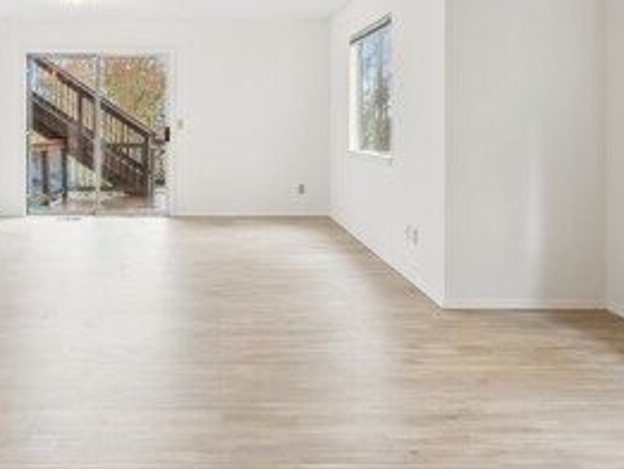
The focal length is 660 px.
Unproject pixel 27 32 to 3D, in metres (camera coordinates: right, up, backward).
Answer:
(-3.65, 2.58, -7.76)

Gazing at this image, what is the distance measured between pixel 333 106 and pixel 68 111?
140 inches

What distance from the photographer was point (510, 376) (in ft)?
11.2

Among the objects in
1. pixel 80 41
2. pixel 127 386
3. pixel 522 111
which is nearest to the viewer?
pixel 127 386

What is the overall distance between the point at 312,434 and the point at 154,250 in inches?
152

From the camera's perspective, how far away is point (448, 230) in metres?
4.50

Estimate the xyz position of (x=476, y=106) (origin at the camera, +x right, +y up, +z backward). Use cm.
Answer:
(104, 85, -440)

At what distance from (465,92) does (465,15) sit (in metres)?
0.49

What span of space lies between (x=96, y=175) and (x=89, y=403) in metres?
6.27

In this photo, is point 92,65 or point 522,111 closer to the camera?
point 522,111

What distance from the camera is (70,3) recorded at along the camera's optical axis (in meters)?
6.43

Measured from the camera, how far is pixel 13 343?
3.54 meters

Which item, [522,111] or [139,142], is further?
[139,142]

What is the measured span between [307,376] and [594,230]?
2.40m

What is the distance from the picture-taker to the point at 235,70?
8301mm

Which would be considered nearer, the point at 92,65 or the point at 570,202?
the point at 570,202

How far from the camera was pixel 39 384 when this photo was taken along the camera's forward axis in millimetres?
3011

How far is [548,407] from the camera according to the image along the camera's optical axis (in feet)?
10.1

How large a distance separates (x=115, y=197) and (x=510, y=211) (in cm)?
603

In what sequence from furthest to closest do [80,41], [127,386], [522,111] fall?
1. [80,41]
2. [522,111]
3. [127,386]

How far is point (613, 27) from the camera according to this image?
4.38 meters

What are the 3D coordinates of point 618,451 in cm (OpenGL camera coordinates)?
(108, -76, -274)

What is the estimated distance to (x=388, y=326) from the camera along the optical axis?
13.5 feet
